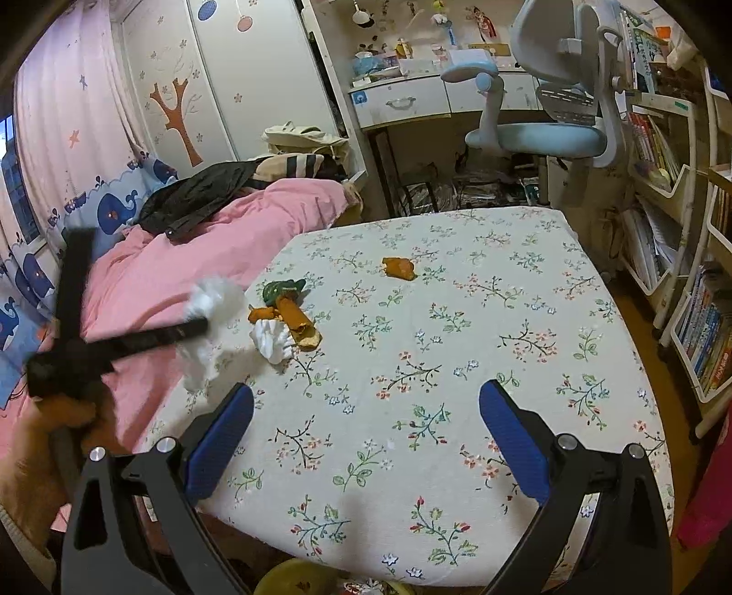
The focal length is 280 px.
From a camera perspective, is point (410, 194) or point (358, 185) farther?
point (410, 194)

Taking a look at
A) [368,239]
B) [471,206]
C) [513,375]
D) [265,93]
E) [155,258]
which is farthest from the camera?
[471,206]

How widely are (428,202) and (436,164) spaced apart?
1.143 ft

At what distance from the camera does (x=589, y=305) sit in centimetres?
21.9

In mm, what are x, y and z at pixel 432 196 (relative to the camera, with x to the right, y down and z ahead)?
(357, -599, 1402)

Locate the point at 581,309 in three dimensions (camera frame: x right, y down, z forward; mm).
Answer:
(215, 2, 220)

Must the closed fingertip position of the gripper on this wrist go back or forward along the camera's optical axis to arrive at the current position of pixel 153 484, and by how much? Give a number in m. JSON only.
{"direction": "back", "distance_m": 0.084}

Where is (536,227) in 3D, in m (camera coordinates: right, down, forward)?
(0.259, -0.121, 0.357)

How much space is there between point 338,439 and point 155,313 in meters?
0.353

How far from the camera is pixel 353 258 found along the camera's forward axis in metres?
0.424

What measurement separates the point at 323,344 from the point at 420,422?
0.137 metres

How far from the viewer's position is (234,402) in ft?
0.302

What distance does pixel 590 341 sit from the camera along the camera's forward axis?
0.189 metres

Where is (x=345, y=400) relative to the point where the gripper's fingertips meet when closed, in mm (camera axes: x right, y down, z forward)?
(-18, 42, 99)

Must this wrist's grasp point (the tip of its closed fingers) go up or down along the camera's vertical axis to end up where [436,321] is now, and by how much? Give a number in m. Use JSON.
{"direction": "up", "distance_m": 0.023}

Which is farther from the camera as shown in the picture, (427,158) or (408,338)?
(427,158)

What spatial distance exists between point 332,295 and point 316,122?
1.087 metres

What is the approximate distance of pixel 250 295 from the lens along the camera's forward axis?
41.7 centimetres

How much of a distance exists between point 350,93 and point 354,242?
3.224 feet

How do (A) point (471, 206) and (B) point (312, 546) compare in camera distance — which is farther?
(A) point (471, 206)

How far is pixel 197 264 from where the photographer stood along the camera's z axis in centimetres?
45.9

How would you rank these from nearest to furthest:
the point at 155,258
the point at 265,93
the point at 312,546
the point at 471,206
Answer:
the point at 312,546, the point at 155,258, the point at 265,93, the point at 471,206

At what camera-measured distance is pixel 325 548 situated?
5.10 inches

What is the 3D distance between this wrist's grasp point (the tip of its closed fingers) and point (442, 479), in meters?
0.092

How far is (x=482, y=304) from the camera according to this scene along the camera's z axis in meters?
0.274

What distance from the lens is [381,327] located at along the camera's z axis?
28.9 centimetres

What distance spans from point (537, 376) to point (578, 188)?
953 millimetres
